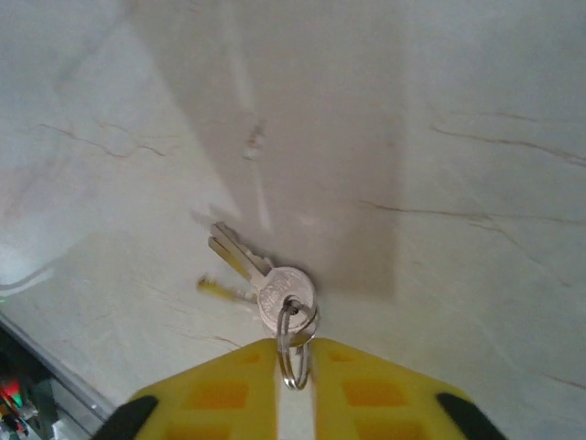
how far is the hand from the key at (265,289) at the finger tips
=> 20 millimetres
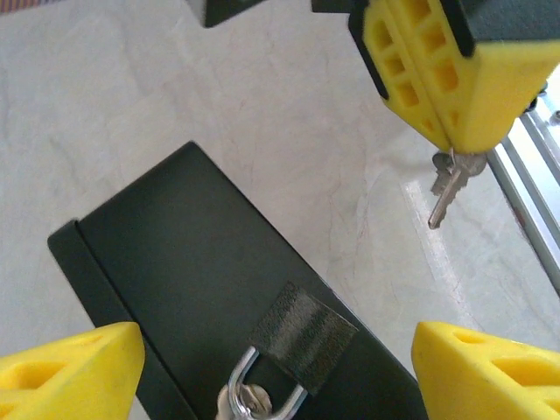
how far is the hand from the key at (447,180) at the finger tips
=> 83 millimetres
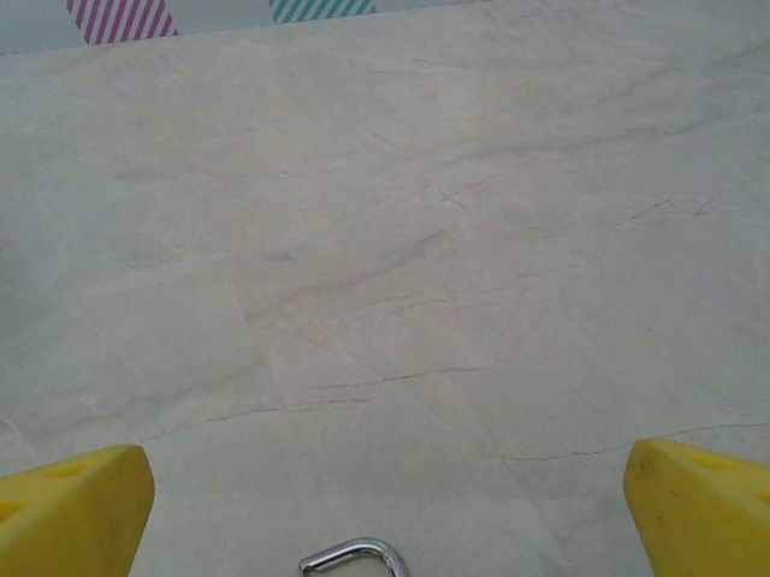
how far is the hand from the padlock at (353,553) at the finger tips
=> 63 millimetres
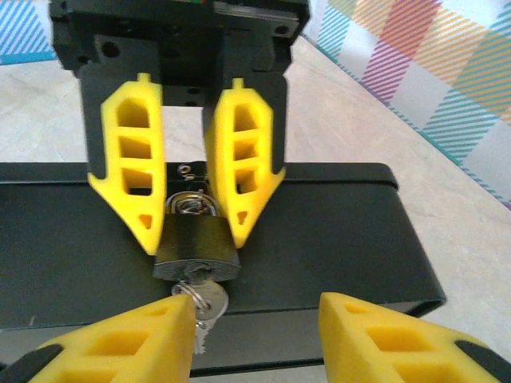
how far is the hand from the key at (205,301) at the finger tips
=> 38 millimetres
